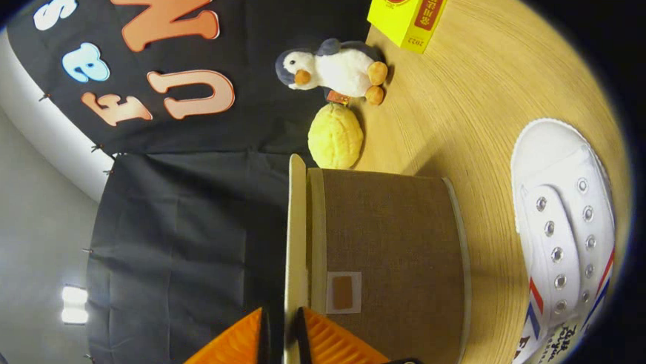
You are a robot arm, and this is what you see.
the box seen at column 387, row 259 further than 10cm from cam Yes.
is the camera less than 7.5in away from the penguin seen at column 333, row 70 No.
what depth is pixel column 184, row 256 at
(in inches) 35.1in.
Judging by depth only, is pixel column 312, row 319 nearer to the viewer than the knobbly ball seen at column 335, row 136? Yes.
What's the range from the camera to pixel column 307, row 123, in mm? 995mm.
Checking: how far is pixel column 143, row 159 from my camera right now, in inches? 41.1in.
